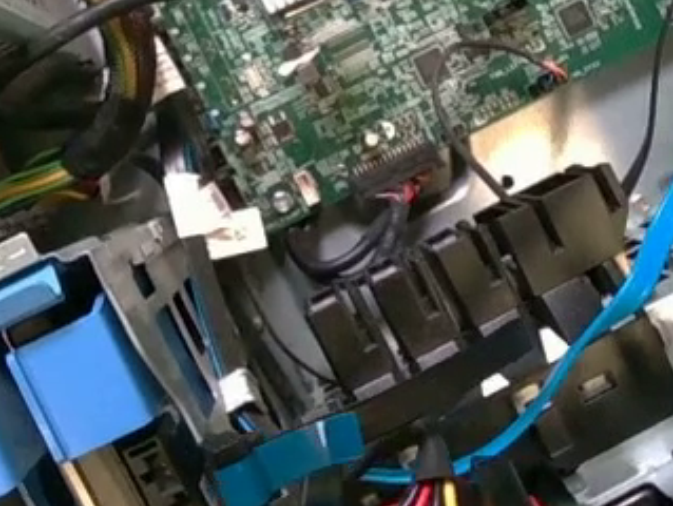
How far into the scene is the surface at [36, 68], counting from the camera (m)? 0.259 m
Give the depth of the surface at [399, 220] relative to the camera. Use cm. 30.7 cm
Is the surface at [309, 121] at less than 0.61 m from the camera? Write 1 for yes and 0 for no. 1
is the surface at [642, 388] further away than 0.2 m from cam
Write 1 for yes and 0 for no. 1
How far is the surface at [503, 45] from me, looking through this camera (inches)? 11.7 in
